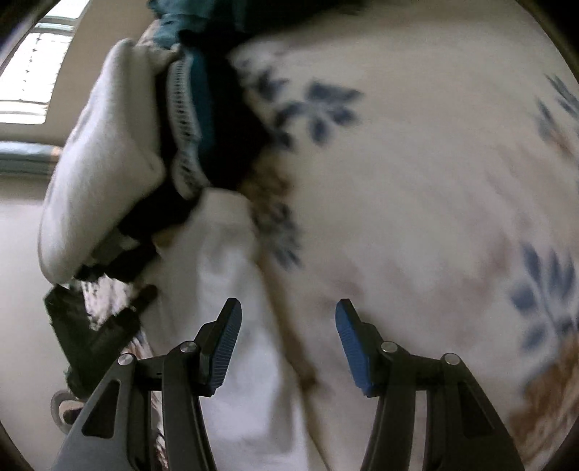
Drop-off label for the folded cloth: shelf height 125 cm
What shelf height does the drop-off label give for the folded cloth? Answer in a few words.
125 cm
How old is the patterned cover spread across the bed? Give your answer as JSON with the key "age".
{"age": "can't tell from the photo"}
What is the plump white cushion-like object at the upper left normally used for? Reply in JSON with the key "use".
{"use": "resting the head on or propping up the body"}
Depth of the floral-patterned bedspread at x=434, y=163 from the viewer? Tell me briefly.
It's about 10.5 cm away.
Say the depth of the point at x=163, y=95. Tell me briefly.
Around 14.5 cm.
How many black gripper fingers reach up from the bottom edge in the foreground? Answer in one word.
Two
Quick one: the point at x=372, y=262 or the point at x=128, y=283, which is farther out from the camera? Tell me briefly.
The point at x=128, y=283 is the more distant one.
